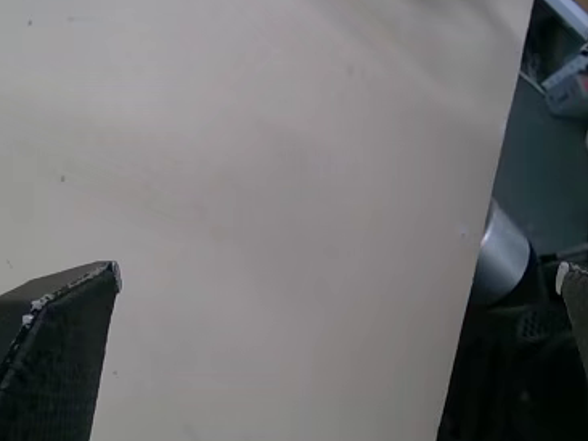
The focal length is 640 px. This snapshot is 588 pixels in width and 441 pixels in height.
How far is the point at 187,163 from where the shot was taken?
0.160 meters

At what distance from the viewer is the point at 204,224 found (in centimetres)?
15.5

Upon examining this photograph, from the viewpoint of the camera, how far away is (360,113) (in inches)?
8.17

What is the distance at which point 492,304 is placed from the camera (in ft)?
1.232

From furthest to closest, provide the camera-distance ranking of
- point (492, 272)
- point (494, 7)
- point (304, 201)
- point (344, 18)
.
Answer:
point (492, 272) > point (494, 7) > point (344, 18) > point (304, 201)

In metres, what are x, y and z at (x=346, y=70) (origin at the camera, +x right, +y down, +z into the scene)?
(0.017, -0.050, 0.212)

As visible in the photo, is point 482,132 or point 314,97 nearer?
point 314,97

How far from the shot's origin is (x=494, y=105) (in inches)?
9.99

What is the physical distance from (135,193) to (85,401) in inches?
2.77

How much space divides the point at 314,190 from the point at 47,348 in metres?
0.118

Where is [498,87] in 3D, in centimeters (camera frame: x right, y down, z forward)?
(8.3, -5.4, 26.0)

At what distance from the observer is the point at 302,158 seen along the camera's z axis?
0.605 feet

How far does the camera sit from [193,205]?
0.155m

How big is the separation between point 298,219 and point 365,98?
6.0 cm

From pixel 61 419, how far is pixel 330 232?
11.1cm

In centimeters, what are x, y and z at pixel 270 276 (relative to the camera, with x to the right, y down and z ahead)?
(-0.6, 1.4, 16.0)

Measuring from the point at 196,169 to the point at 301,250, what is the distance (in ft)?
0.114

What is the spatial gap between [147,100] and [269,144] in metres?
0.036

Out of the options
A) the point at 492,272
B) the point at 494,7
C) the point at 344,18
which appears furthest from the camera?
the point at 492,272

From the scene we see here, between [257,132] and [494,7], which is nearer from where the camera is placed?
[257,132]

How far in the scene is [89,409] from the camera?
0.285 feet

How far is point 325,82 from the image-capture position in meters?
0.204

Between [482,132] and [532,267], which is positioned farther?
[532,267]
